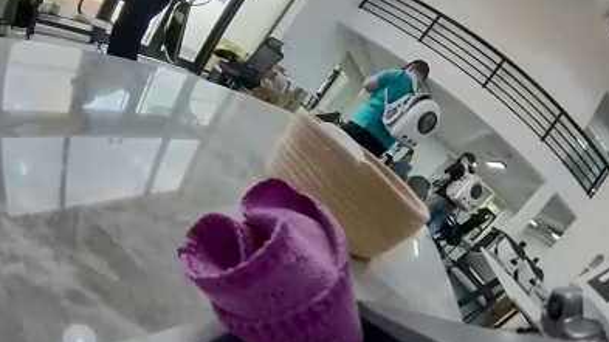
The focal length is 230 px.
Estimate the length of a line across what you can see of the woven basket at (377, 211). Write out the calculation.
Physical size ≈ 17.6 cm
Opposite edges: (287, 130), (401, 240)
Size in the image = √((401 - 287)² + (240 - 130)²) = 158 px
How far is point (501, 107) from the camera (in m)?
3.540
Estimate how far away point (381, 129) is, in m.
1.843
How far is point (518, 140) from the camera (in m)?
3.481
